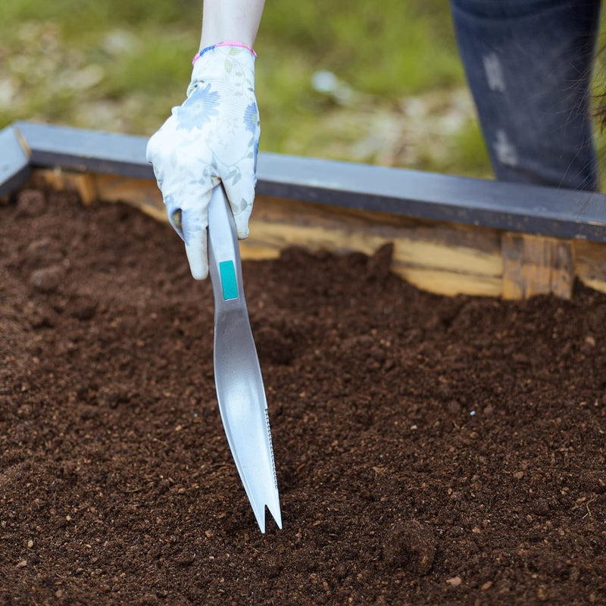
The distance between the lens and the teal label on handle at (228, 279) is 0.952 metres.
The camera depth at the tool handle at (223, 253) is 0.950 metres.
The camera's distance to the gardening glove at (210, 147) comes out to 0.965 metres.
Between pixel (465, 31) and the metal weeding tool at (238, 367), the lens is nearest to the metal weeding tool at (238, 367).
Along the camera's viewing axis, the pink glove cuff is 0.992 metres out.
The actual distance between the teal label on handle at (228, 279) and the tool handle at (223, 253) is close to 0.022 metres.
